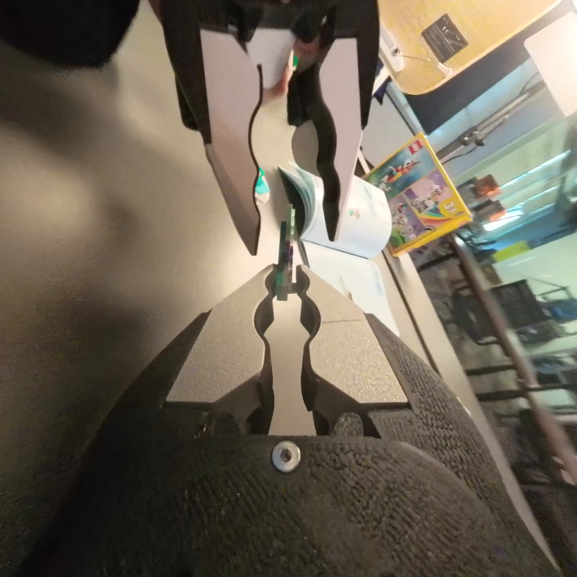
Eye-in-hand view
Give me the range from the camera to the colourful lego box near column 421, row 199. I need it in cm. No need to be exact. Its depth is about 46 centimeters.
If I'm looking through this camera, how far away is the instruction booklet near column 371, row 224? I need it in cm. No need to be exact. The depth is 34 centimeters.
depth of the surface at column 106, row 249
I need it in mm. About 137 millimeters from the camera.
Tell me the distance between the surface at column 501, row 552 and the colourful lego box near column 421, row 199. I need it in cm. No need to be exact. I'd say 52 centimeters.
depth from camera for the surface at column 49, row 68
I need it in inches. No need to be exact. Close to 6 inches.
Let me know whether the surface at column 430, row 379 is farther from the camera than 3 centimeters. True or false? true
